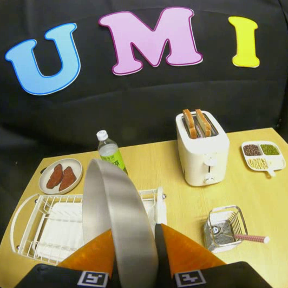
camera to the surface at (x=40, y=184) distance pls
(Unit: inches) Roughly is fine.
Around 24 in.
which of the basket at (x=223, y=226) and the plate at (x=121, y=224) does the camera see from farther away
The basket is the farther one.
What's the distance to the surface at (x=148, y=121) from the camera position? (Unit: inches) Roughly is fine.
Approximately 30 in.
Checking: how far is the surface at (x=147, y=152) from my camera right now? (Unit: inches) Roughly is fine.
28 in, roughly.
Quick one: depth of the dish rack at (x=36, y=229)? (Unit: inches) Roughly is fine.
Close to 17 in.
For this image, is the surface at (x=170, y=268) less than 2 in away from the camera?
no
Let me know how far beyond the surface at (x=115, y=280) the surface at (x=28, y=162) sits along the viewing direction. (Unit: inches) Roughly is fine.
The surface at (x=28, y=162) is farther by 31 in.
